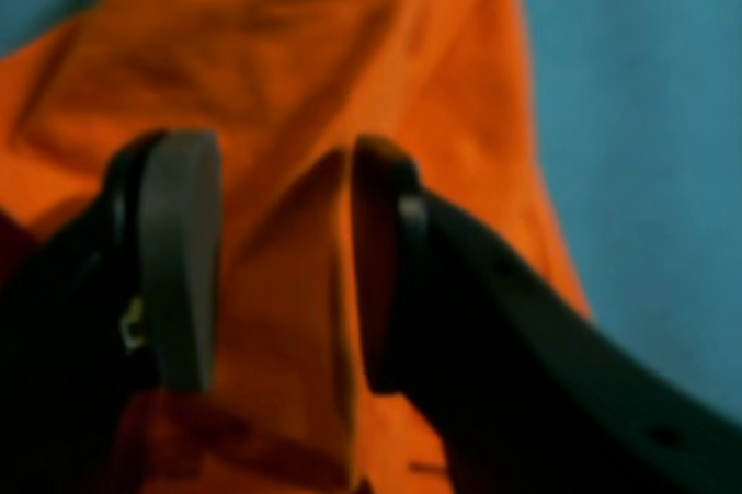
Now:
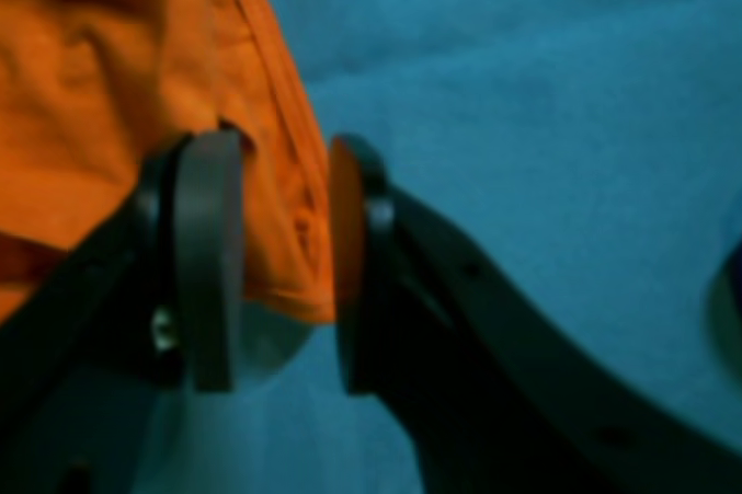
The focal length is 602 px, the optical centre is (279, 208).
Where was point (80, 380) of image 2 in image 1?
on the gripper
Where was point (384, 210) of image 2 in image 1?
on the gripper
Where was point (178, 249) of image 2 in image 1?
on the gripper
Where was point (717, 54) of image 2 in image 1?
out of view
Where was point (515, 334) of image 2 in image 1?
on the gripper
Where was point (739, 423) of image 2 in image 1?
out of view
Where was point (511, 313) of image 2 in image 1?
on the gripper
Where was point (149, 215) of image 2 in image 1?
on the gripper
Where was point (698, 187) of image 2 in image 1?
out of view
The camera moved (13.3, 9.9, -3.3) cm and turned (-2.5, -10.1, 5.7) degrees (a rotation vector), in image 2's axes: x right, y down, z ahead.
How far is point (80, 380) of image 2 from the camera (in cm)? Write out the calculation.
In image 1: it moves with the camera, so can't triangulate
Depth ≈ 7.0 cm
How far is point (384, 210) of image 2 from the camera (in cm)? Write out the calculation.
In image 1: it moves with the camera, so can't triangulate
Depth ≈ 8.7 cm
